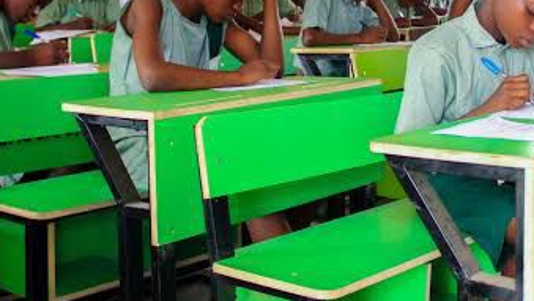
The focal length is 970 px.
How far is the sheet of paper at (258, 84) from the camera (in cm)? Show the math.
Endpoints: (214, 90), (304, 79)
Real span ≈ 27.4 cm
Apparent span = √((304 - 214)² + (90 - 79)²) = 91 px
Distance = focal length × real span / apparent span = 970 × 27.4 / 91 = 292.1 cm
